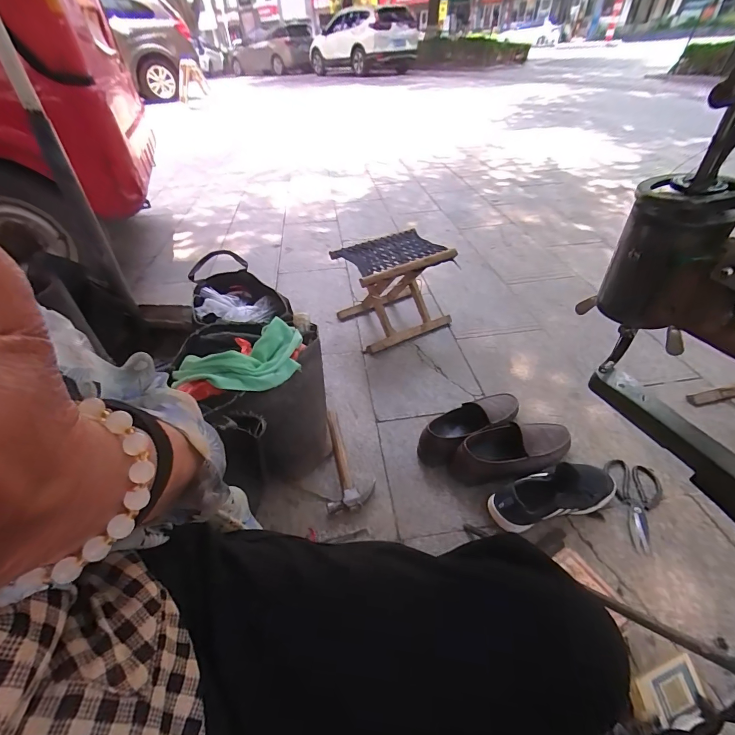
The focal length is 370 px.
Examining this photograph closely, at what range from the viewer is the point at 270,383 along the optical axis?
0.676m

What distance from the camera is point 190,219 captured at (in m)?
2.301

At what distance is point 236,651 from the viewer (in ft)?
0.843

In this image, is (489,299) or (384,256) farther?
(489,299)

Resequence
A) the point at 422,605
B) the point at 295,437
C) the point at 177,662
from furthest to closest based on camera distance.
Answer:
the point at 295,437 > the point at 422,605 > the point at 177,662

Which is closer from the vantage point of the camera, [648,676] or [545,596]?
[545,596]

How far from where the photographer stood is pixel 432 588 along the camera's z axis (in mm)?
281

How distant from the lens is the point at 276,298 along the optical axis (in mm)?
1007

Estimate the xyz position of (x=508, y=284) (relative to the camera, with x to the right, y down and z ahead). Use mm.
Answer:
(537, -317, 1389)

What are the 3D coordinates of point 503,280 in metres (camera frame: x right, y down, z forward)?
(0.526, -0.338, 1.415)

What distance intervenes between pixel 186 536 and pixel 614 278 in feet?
1.242

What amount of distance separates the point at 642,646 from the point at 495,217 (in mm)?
1932

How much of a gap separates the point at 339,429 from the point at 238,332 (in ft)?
1.057

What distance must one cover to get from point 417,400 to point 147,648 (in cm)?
78.9

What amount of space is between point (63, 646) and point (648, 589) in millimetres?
790

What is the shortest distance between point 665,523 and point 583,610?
2.014 feet

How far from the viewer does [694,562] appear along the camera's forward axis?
2.097ft

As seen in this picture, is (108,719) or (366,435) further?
(366,435)

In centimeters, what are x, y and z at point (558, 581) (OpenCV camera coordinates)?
(13.6, 15.2, 26.0)

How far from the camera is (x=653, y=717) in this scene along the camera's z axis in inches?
18.42

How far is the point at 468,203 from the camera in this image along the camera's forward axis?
2230 mm

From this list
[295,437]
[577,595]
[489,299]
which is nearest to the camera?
[577,595]

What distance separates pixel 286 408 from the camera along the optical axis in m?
0.746
